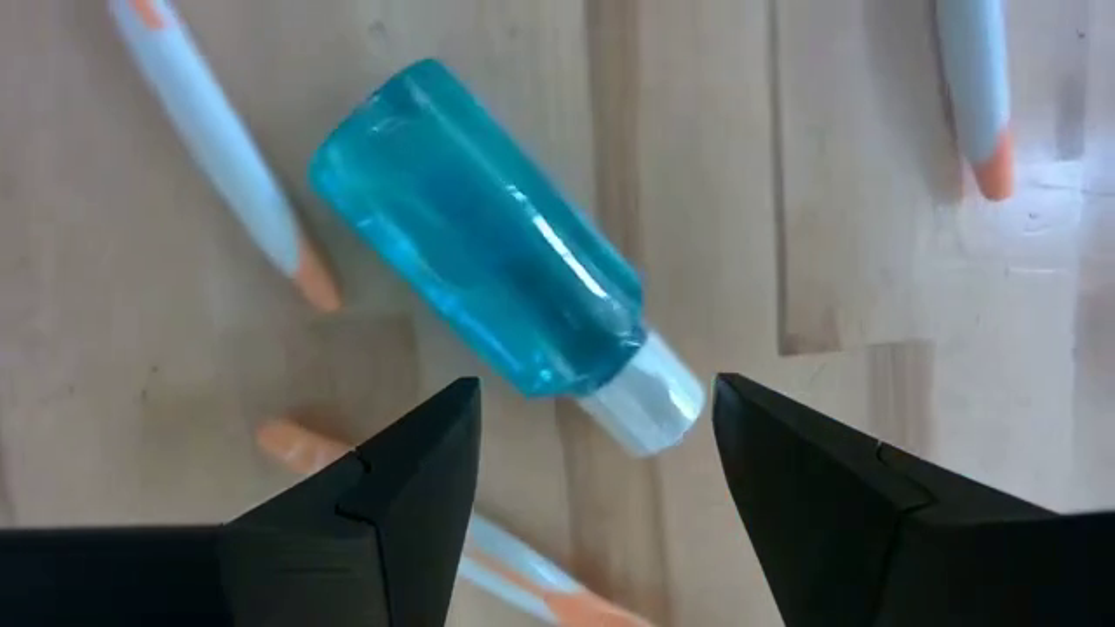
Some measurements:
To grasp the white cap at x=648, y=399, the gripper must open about 2 cm.
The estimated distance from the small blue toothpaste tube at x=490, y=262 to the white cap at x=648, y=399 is 4 cm.
